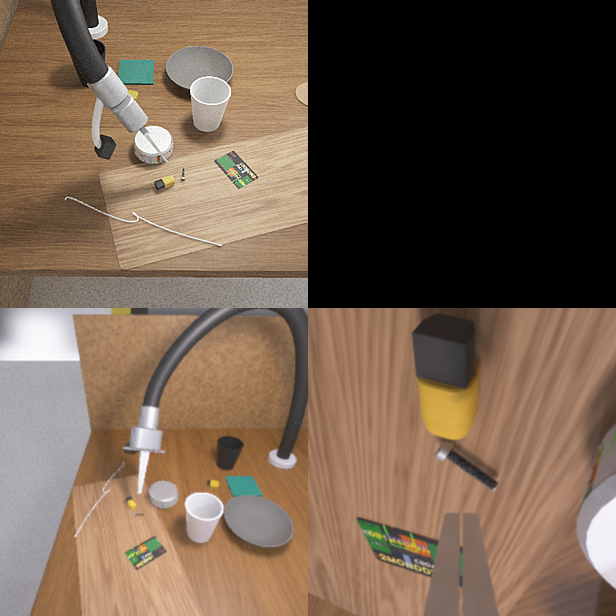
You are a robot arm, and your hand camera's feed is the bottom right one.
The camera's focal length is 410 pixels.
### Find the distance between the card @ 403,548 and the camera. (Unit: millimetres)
I'd say 269 mm.

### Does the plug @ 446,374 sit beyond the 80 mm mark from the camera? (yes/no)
yes

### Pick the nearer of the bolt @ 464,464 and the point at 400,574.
That would be the bolt @ 464,464.

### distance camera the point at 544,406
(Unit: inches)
I'd estimate 5.7 in.

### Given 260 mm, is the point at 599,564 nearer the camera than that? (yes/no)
yes

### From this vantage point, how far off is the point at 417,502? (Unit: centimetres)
22.3 cm.

